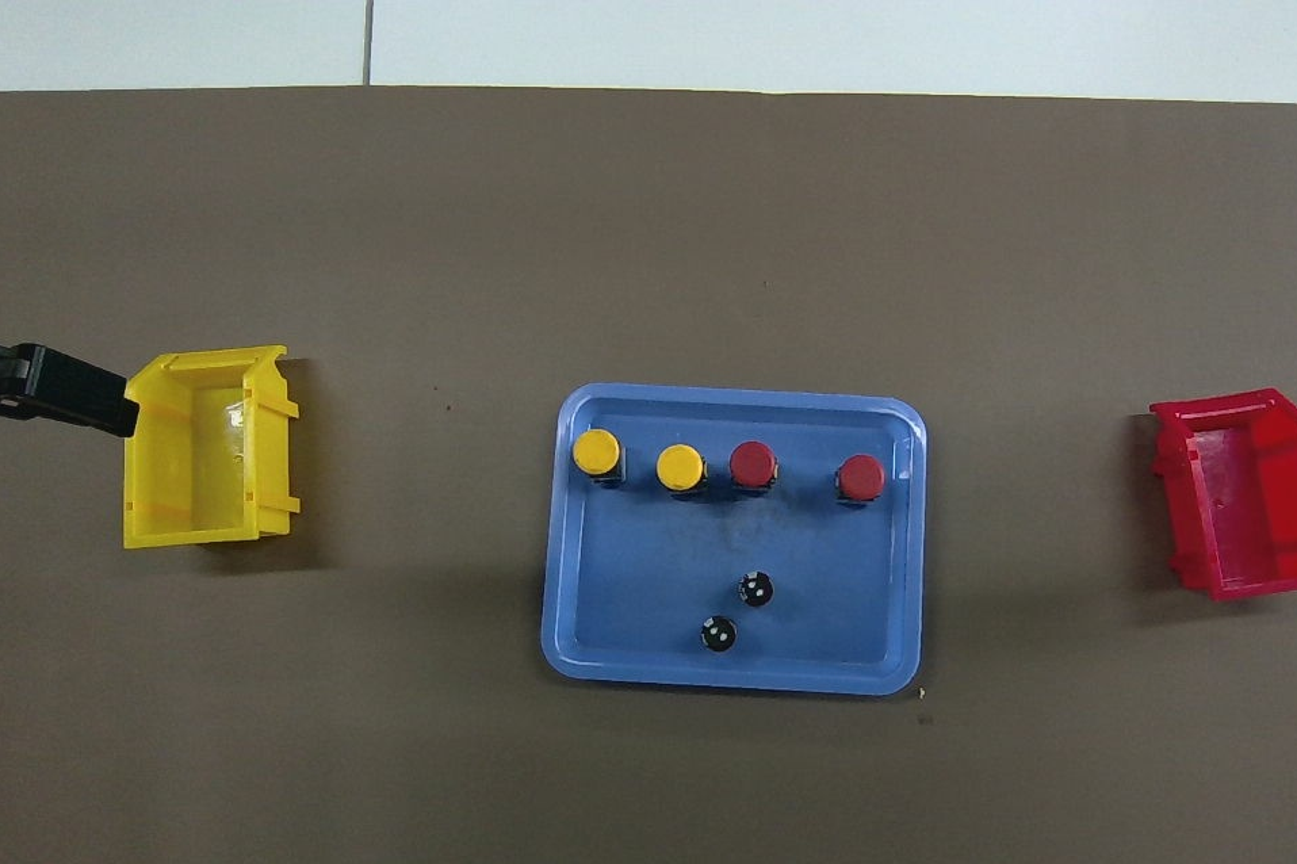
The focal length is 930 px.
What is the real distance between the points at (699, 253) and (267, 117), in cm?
43.8
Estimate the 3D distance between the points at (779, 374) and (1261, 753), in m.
0.55
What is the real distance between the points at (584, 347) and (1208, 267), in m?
0.60
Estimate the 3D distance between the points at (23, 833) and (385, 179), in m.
0.67
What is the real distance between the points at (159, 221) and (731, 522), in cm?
61.8
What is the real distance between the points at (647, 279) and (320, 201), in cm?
32.2
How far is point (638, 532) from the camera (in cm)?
85.1
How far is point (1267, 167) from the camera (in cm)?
88.6
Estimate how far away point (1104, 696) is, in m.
0.84
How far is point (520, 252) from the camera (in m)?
0.88
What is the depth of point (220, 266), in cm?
88.1
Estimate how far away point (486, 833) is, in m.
0.82
